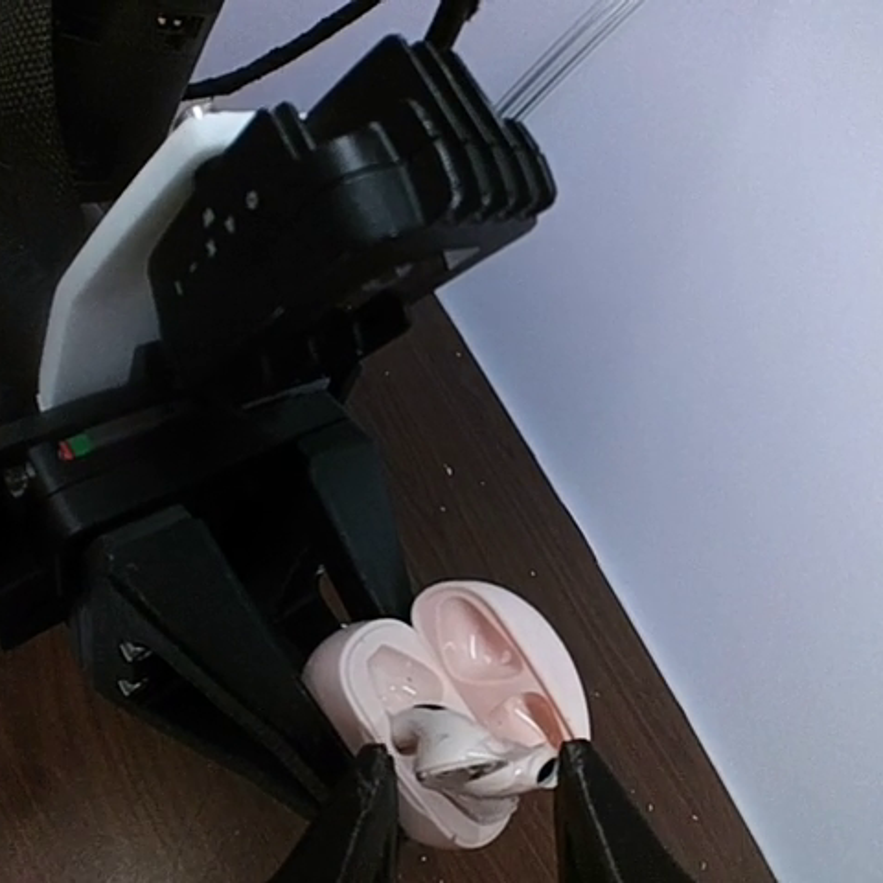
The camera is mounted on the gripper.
> How far past the fingertips, in the pointing direction, is the case near x=424, y=665?
Looks like 1.9 cm.
> teleop check: sideways distance from claw to the case near x=424, y=665?
0.9 cm left, roughly.
